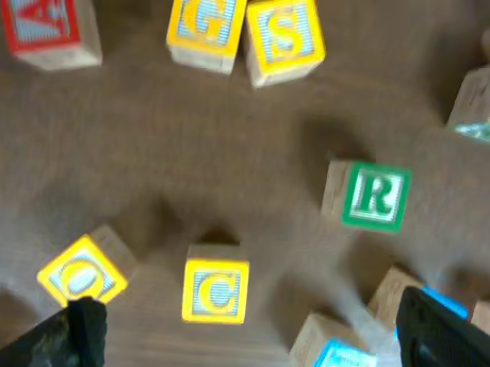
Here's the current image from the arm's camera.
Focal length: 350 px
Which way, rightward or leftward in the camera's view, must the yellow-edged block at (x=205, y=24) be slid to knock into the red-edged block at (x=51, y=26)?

Leftward

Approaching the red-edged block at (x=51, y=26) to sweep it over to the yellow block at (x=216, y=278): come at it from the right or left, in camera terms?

Left

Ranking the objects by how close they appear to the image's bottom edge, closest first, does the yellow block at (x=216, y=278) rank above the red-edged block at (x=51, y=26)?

Yes

